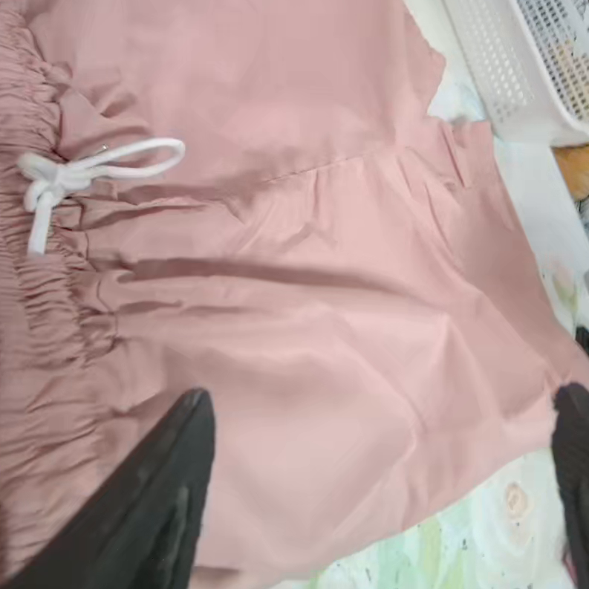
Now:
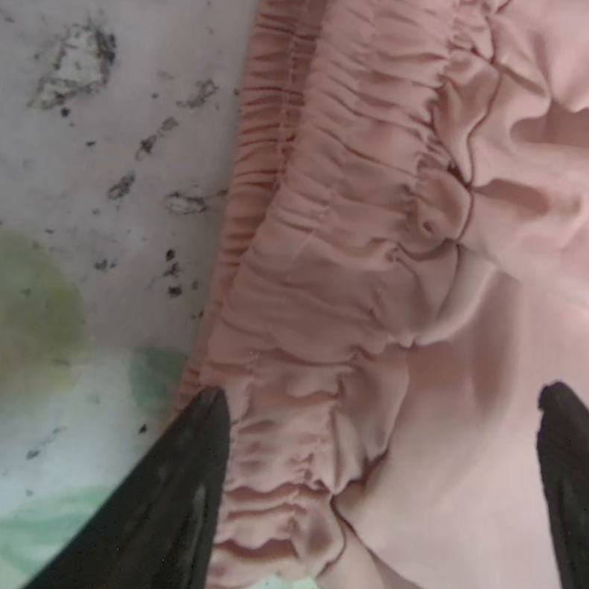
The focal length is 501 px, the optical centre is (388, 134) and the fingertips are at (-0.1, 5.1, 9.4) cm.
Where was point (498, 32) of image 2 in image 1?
[91, 259]
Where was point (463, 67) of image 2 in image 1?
[78, 276]
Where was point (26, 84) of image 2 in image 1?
out of view
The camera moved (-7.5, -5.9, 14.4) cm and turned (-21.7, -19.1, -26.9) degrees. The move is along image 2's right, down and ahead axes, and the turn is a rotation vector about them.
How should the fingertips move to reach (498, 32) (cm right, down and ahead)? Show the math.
Match in image 1: (91, 259)
Lens distortion: small
With the camera's turn undone = (91, 259) rotated by (21.7, 19.1, 26.9) degrees = (299, -28)
Shift in x = 299 - 498 = -199 px
Pixels from centre = 299 - 388 = -89 px
Depth = (focal length * move right - pixels from centre * move ahead) / shift = (501 * (-7.5) - (-89) * 14.4) / (-199) = (-3757.5 - (-1281.6)) / (-199) = -2475.9 / (-199) = 12.4 cm
Right of the camera ~ 2.8 cm
Down from the camera ~ -2.4 cm
From the fingertips = (right, down, depth) - fingertips = (2.8, -2.4, 12.4) - (-0.1, 5.1, 9.4) = (2.9, -7.5, 3.0) cm
Between the fingers? no
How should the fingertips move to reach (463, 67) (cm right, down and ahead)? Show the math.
Match in image 1: (78, 276)
Lens distortion: small
With the camera's turn undone = (78, 276) rotated by (21.7, 19.1, 26.9) degrees = (285, -19)
Shift in x = 285 - 463 = -178 px
Pixels from centre = 285 - 388 = -103 px
Depth = (focal length * move right - pixels from centre * move ahead) / shift = (501 * (-7.5) - (-103) * 14.4) / (-178) = (-3757.5 - (-1483.2)) / (-178) = -2274.3 / (-178) = 12.8 cm
Right of the camera = (x - centre x) * depth / focal length = (463 - 388) * 12.8 / 501 = 1.9 cm
Down from the camera = (y - centre y) * depth / focal length = (67 - 134) * 12.8 / 501 = -1.7 cm
From the fingertips = (right, down, depth) - fingertips = (1.9, -1.7, 12.8) - (-0.1, 5.1, 9.4) = (2.0, -6.8, 3.4) cm
Between the fingers? no
